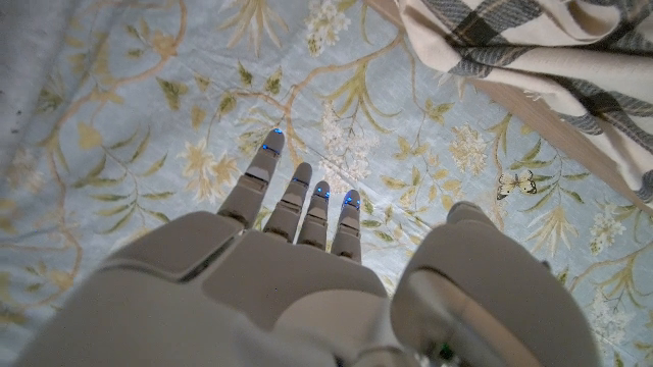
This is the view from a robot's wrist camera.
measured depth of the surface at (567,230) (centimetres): 46.7
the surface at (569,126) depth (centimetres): 37.5
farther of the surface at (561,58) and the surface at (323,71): surface at (323,71)
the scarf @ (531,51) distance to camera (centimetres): 23.4
